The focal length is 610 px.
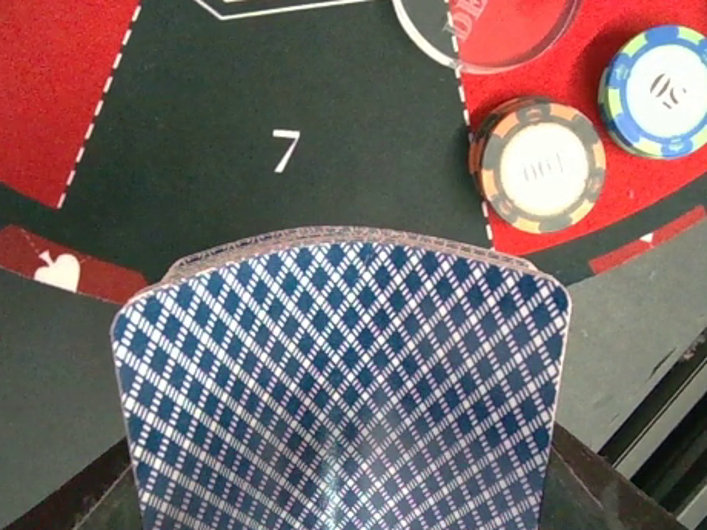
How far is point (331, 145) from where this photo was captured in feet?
0.618

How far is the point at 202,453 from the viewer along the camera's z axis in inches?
3.02

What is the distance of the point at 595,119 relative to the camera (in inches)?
7.67

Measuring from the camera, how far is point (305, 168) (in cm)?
18.9

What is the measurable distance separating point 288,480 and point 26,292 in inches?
5.61

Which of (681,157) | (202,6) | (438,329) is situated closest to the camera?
(438,329)

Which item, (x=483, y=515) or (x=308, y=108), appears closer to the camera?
(x=483, y=515)

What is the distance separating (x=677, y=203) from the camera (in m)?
0.203

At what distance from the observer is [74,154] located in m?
0.181

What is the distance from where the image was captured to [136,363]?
0.070 metres

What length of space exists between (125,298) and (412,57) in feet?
0.388

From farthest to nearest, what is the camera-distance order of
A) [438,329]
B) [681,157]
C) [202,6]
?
[681,157] > [202,6] > [438,329]

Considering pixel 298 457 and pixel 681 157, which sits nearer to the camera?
pixel 298 457

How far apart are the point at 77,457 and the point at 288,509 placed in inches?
5.66

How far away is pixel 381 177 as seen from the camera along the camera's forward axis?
0.629ft

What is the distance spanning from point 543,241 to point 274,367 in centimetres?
14.5

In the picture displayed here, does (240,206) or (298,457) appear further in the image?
(240,206)

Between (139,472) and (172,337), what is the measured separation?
1.7 centimetres

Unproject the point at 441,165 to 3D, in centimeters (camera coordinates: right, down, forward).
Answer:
(2.8, -3.2, 19.3)

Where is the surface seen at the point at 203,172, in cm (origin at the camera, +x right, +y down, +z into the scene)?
(-4.7, -2.9, 18.6)

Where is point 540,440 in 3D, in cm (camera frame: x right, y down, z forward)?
(2.4, 2.3, 7.9)

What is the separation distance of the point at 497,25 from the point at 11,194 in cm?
15.9

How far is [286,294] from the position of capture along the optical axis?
2.94 inches
